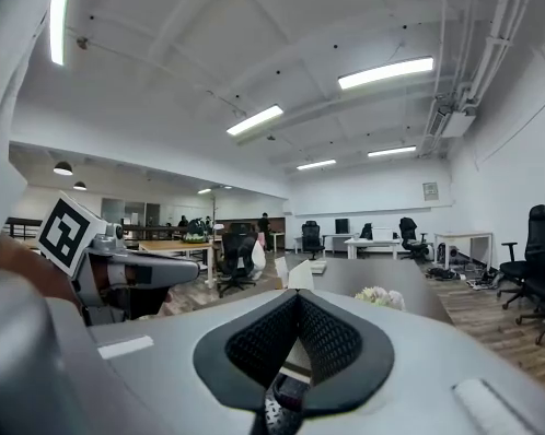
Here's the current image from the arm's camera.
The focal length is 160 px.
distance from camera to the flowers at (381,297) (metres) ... 0.40
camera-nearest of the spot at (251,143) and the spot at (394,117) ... spot at (394,117)
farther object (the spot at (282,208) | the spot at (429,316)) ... spot at (282,208)
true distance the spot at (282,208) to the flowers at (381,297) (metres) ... 6.14
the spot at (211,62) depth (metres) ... 2.09
